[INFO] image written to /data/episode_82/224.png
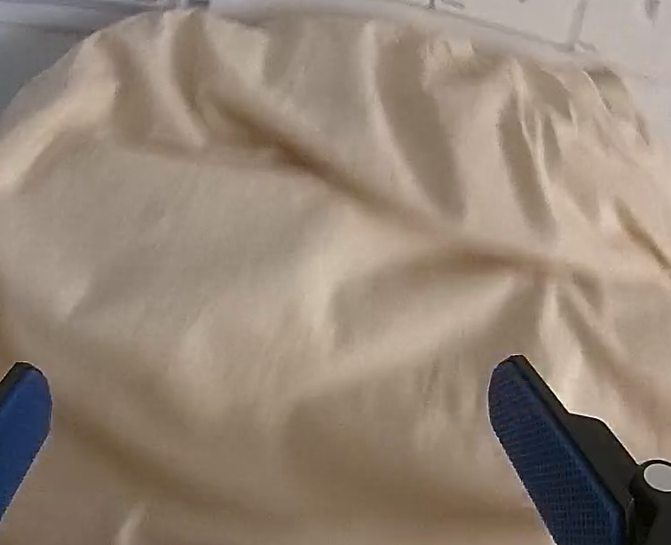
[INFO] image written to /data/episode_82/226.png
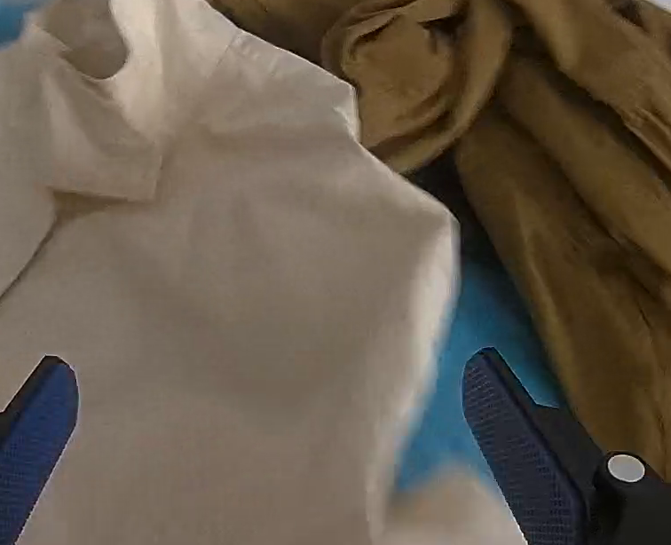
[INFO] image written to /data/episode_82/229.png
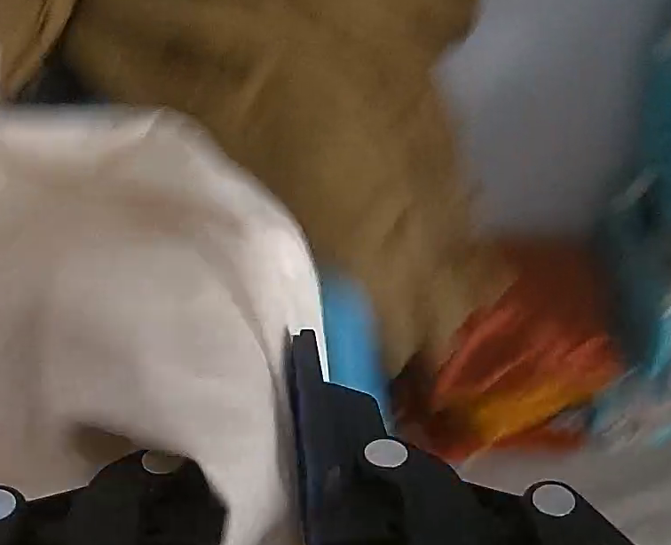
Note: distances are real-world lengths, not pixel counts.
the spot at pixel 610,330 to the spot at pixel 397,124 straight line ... 49.2cm
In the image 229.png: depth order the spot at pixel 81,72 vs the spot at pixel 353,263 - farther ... The spot at pixel 81,72
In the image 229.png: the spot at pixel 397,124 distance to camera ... 33.8cm
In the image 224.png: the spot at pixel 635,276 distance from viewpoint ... 23.1cm
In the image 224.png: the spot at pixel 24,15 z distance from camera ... 25.0cm
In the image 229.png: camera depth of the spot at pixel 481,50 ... 49.9cm
